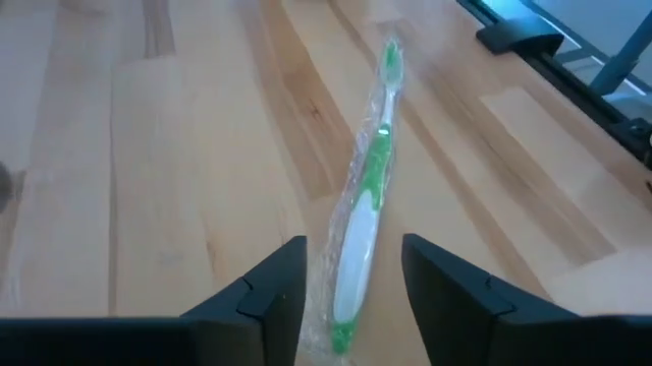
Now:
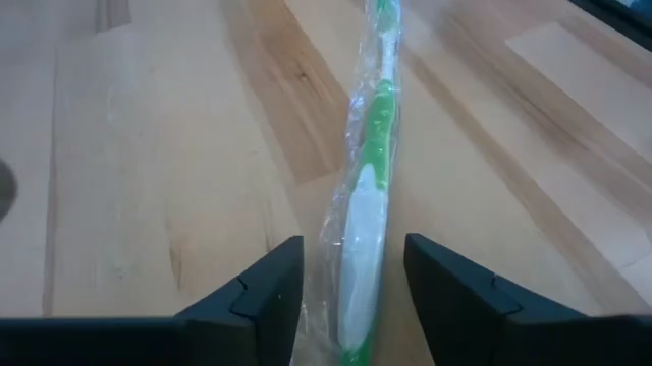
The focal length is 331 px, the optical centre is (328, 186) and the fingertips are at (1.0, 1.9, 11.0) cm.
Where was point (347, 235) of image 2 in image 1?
[346, 241]
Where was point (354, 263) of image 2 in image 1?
[349, 264]
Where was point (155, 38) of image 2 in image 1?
[194, 68]
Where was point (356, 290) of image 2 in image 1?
[349, 282]
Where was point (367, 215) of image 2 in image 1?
[361, 228]
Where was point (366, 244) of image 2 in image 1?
[360, 249]
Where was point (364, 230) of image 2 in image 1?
[359, 239]
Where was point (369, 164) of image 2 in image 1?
[367, 190]
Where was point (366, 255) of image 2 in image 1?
[359, 258]
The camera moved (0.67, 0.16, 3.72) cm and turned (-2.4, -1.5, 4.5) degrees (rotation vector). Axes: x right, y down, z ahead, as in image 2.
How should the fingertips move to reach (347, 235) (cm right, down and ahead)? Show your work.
Match in image 1: (346, 241)
Lens distortion: small
Without the rotation = (346, 241) rotated by (2.4, 1.5, -4.5) degrees = (358, 225)
Parallax in x = 358 - 347 = 11 px
Pixels from centre = 358 - 328 = 30 px
Depth = (focal length * move right - pixels from centre * move ahead) / parallax = (331 * 0.67 - 30 * 3.72) / 11 = (221.77 - 111.6) / 11 = 110.17 / 11 = 10.0 cm
Right of the camera = (x - centre x) * depth / focal length = (347 - 328) * 10.0 / 331 = 0.6 cm
Down from the camera = (y - centre y) * depth / focal length = (235 - 186) * 10.0 / 331 = 1.5 cm
From the fingertips = (right, down, depth) - fingertips = (0.6, 1.5, 10.0) - (1.0, 1.9, 11.0) = (-0.4, -0.4, -1.0) cm
Would the fingertips close on that exact spot? yes
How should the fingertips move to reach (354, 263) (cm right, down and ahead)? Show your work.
Match in image 1: (349, 264)
Lens distortion: small
Without the rotation = (349, 264) rotated by (2.4, 1.5, -4.5) degrees = (363, 247)
Parallax in y = 247 - 263 = -16 px
Pixels from centre = 247 - 186 = 61 px
Depth = (focal length * move down - pixels from centre * move ahead) / parallax = (331 * 0.16 - 61 * 3.72) / (-16) = (52.96 - 226.92) / (-16) = -173.96 / (-16) = 10.9 cm
Right of the camera = (x - centre x) * depth / focal length = (354 - 328) * 10.9 / 331 = 0.9 cm
Down from the camera = (y - centre y) * depth / focal length = (263 - 186) * 10.9 / 331 = 2.5 cm
From the fingertips = (right, down, depth) - fingertips = (0.9, 2.5, 10.9) - (1.0, 1.9, 11.0) = (-0.1, 0.6, -0.1) cm
Would the fingertips close on that exact spot? yes
